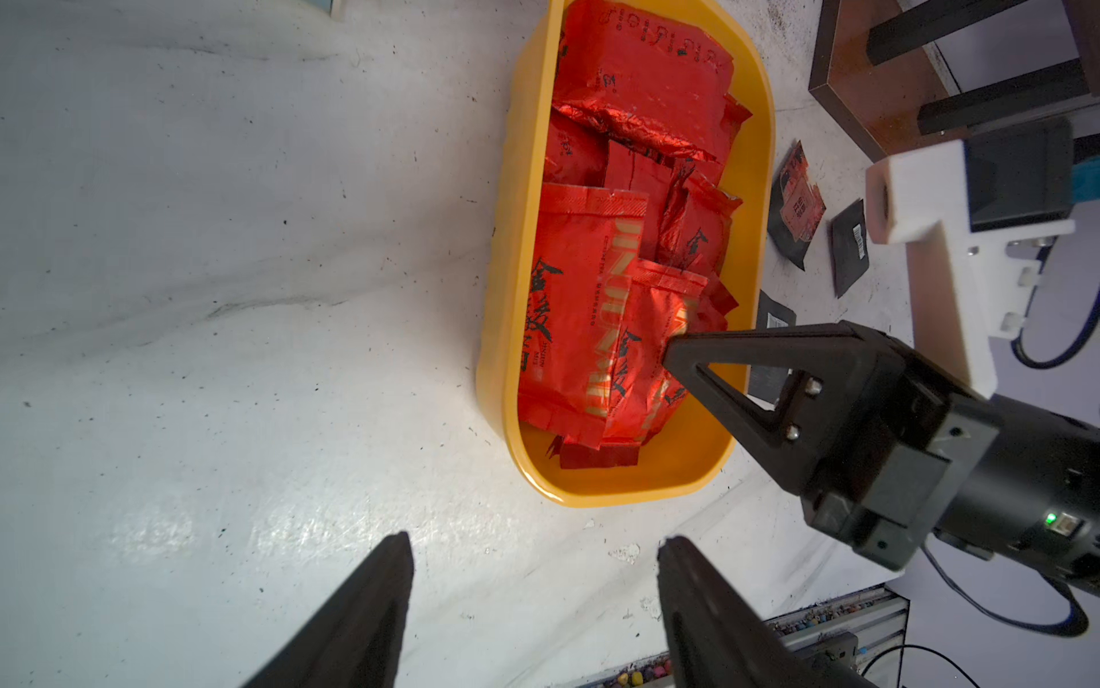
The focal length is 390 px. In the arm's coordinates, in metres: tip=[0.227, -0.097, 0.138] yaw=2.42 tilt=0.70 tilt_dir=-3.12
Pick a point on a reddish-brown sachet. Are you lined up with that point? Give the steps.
Reddish-brown sachet: pixel (590, 221)
Where the gripper would land if lowered straight down: (417, 440)
Gap right in the image: about 0.062 m
Gap up in the image: about 0.099 m
Image right, in the arm's axes = (cos(yaw), sin(yaw)) = (cos(2.42), sin(2.42)) = (-0.751, 0.661)
Image up, in the arm's axes = (-sin(yaw), cos(yaw)) = (-0.661, -0.751)
Move = gap right * image right + gap up * image up = 0.062 * (-0.751, 0.661) + 0.099 * (-0.661, -0.751) = (-0.112, -0.033) m
Goal = tip + move = (0.227, -0.097) + (-0.112, -0.033) = (0.115, -0.130) m
Distance to move = sqrt((-0.112)^2 + (-0.033)^2) = 0.117 m
Lined up (within 0.02 m)? 0.117 >= 0.02, so no
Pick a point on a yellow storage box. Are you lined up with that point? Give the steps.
Yellow storage box: pixel (685, 454)
Where the gripper would land if lowered straight down: (417, 440)
Gap right in the image: about 0.148 m
Gap up in the image: about -0.019 m
Image right, in the arm's axes = (cos(yaw), sin(yaw)) = (cos(2.42), sin(2.42)) = (-0.751, 0.661)
Image up, in the arm's axes = (-sin(yaw), cos(yaw)) = (-0.661, -0.751)
Move = gap right * image right + gap up * image up = 0.148 * (-0.751, 0.661) + (-0.019) * (-0.661, -0.751) = (-0.099, 0.112) m
Goal = tip + move = (0.227, -0.097) + (-0.099, 0.112) = (0.128, 0.015) m
Distance to move = sqrt((-0.099)^2 + 0.112^2) = 0.149 m
Lined up (within 0.02 m)? 0.149 >= 0.02, so no
